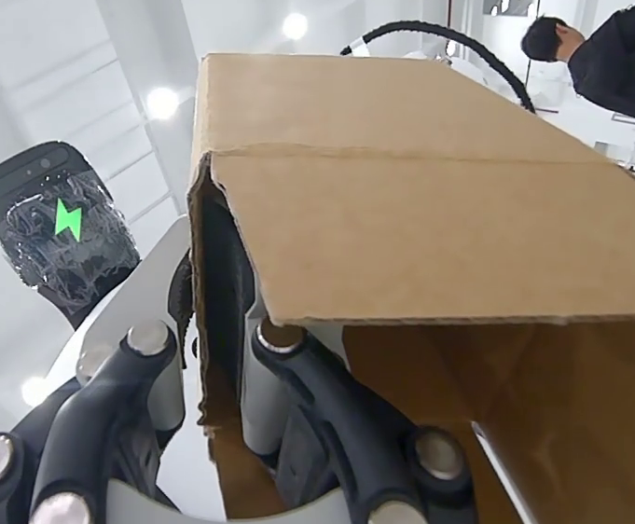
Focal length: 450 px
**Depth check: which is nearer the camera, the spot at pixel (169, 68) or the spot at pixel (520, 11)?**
the spot at pixel (169, 68)

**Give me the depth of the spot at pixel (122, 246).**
approx. 55 centimetres

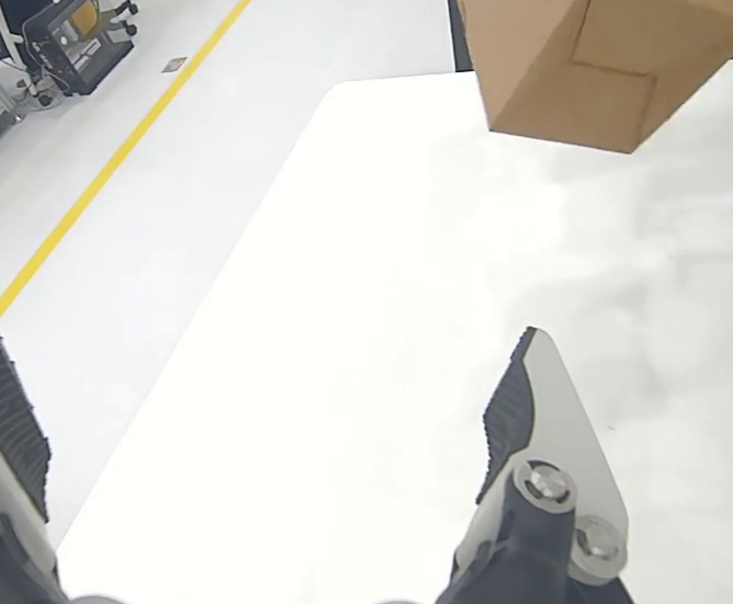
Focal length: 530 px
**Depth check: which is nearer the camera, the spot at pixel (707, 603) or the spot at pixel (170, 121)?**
the spot at pixel (707, 603)

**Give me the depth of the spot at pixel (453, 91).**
approx. 79 centimetres

